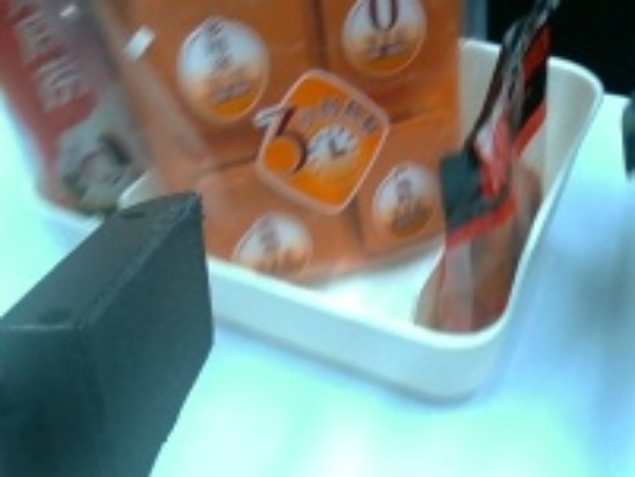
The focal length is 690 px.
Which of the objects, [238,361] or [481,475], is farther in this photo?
[238,361]

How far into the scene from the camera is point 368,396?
0.29 metres

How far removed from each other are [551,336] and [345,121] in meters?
0.13

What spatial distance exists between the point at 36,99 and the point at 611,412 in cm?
26.4

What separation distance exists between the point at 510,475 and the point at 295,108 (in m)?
0.17

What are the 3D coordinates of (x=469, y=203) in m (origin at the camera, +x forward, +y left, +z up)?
(0.230, -0.052, 0.012)

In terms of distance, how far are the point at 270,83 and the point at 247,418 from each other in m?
0.14

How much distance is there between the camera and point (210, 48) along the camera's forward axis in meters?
0.26

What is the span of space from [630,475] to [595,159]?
0.679 feet

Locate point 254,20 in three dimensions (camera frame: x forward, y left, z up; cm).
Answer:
(26.0, 2.2, 8.0)

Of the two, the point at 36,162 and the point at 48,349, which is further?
the point at 36,162

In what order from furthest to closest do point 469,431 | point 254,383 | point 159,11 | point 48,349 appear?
point 254,383, point 469,431, point 159,11, point 48,349

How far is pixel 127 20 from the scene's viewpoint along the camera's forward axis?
0.25m

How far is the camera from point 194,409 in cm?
28.9

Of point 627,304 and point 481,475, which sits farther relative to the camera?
point 627,304

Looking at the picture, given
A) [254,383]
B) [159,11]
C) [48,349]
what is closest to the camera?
[48,349]

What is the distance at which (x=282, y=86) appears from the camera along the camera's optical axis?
274 mm

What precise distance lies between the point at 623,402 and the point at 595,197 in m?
0.14

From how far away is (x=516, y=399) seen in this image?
0.921ft

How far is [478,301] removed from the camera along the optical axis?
0.25 metres

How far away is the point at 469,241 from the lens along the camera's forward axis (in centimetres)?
23.5

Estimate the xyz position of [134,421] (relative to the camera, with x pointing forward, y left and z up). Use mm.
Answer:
(84, 22, -22)

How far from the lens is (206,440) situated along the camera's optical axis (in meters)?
0.28
